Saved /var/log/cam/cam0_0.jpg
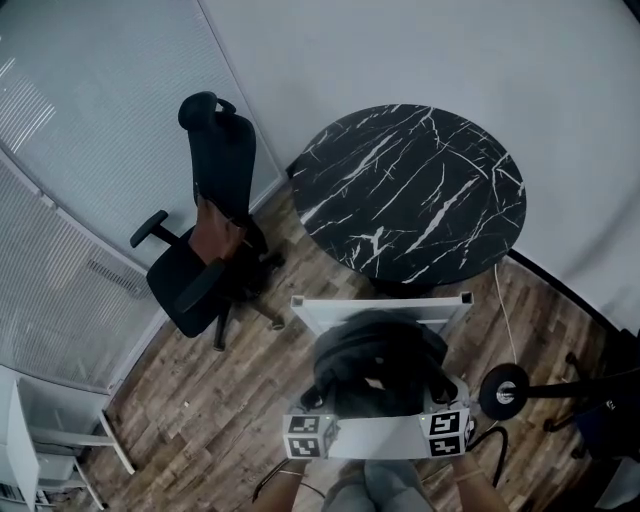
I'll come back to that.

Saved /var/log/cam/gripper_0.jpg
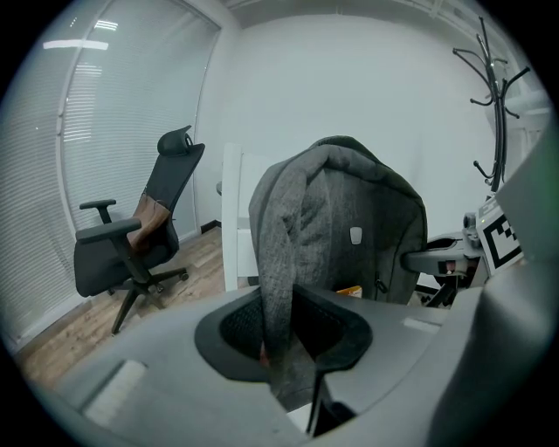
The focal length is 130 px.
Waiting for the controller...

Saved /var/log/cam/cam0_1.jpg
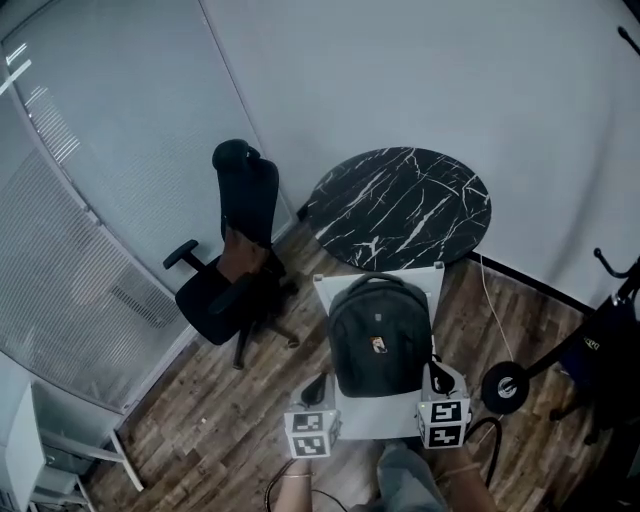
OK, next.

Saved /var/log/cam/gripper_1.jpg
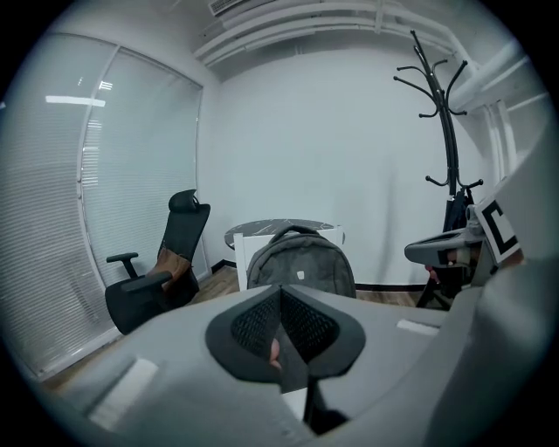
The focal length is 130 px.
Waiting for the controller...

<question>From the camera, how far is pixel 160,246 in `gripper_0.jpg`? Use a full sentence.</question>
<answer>By my estimate, pixel 160,246 in `gripper_0.jpg` is 519 millimeters from the camera.</answer>
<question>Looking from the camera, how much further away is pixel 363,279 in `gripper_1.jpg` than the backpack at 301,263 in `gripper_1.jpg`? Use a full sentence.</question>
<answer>Along the depth axis, pixel 363,279 in `gripper_1.jpg` lies beyond the backpack at 301,263 in `gripper_1.jpg` by 823 millimeters.</answer>
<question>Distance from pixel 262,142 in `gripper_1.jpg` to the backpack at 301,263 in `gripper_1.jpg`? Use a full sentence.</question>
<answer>The Euclidean distance from the backpack at 301,263 in `gripper_1.jpg` to pixel 262,142 in `gripper_1.jpg` measures 1347 millimeters.</answer>
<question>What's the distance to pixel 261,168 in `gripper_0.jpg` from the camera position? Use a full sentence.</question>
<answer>The distance between the lens and pixel 261,168 in `gripper_0.jpg` is 181 millimeters.</answer>
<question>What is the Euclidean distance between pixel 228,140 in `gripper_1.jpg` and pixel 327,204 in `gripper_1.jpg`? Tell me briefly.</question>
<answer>From pixel 228,140 in `gripper_1.jpg` to pixel 327,204 in `gripper_1.jpg` it is 1370 millimeters.</answer>
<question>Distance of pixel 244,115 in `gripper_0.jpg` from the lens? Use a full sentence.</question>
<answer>The z-distance from the camera to pixel 244,115 in `gripper_0.jpg` is 1056 millimeters.</answer>
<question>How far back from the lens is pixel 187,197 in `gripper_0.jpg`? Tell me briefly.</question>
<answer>Pixel 187,197 in `gripper_0.jpg` lies at roughly 1174 millimeters from the camera.</answer>
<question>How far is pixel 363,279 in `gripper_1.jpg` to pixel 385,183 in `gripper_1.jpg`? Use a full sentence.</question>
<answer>The distance of pixel 363,279 in `gripper_1.jpg` from pixel 385,183 in `gripper_1.jpg` is about 967 millimeters.</answer>
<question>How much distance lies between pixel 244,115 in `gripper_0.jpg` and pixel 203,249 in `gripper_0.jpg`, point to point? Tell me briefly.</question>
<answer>From pixel 244,115 in `gripper_0.jpg` to pixel 203,249 in `gripper_0.jpg` it is 1385 millimeters.</answer>
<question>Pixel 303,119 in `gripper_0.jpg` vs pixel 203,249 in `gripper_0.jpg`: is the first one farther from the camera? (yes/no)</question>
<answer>No</answer>
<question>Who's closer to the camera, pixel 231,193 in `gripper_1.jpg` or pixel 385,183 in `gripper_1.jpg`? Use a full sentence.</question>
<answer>The nearer to the camera, of pixel 231,193 in `gripper_1.jpg` and pixel 385,183 in `gripper_1.jpg`, is pixel 385,183 in `gripper_1.jpg`.</answer>
